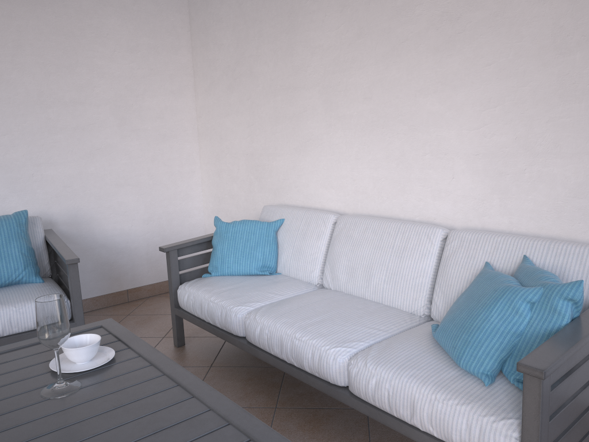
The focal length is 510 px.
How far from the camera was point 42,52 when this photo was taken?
3.30 meters

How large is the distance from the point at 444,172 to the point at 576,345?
1.15m

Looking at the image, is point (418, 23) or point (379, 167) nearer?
point (418, 23)

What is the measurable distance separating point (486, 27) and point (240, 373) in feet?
6.44

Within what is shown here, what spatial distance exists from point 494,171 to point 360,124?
80 cm

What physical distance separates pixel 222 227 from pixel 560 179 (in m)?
1.76

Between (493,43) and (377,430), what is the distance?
164 cm

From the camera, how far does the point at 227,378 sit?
100 inches

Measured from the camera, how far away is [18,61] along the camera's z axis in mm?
3220

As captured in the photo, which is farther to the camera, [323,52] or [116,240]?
[116,240]

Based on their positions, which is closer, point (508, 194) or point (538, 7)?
point (538, 7)

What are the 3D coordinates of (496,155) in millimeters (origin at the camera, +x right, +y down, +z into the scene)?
(847, -277, 2144)

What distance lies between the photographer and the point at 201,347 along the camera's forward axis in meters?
2.94

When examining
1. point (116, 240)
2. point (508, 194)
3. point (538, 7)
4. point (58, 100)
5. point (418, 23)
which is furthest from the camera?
point (116, 240)

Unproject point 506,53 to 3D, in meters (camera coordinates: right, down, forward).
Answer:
(0.85, -0.67, 2.05)

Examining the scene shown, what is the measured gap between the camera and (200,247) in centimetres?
302

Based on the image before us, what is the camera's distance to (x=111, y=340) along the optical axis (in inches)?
74.0

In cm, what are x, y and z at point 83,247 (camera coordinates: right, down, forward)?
(-148, 18, 359)

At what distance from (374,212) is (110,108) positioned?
2086 millimetres

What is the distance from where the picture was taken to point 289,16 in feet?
9.94

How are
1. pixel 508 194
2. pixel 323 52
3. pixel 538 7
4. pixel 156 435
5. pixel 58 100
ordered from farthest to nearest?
pixel 58 100, pixel 323 52, pixel 508 194, pixel 538 7, pixel 156 435

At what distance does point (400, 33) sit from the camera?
2436mm

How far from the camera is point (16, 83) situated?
3226 millimetres
